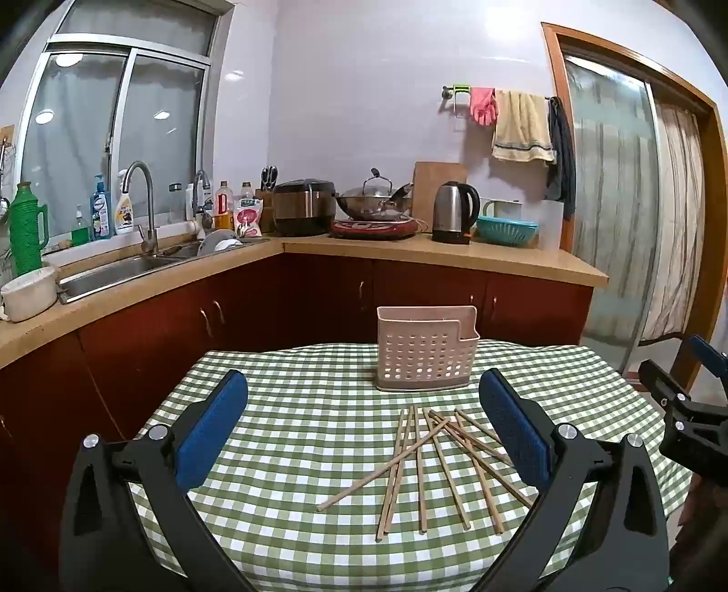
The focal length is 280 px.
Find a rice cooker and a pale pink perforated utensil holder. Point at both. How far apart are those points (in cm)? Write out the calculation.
Rice cooker: pixel (304, 206), depth ≈ 109.6 cm
Pale pink perforated utensil holder: pixel (428, 346), depth ≈ 46.5 cm
Gap across the image ≈ 57.1 cm
Depth gap = 109.6 - 46.5 = 63.1 cm
Total distance = √(gap across the image² + depth gap²) = √(57.1² + 63.1²) = 85.1 cm
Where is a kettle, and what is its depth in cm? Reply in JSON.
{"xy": [456, 212], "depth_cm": 95.6}
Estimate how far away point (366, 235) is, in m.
1.01
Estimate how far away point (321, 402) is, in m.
0.46
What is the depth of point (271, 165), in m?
1.58
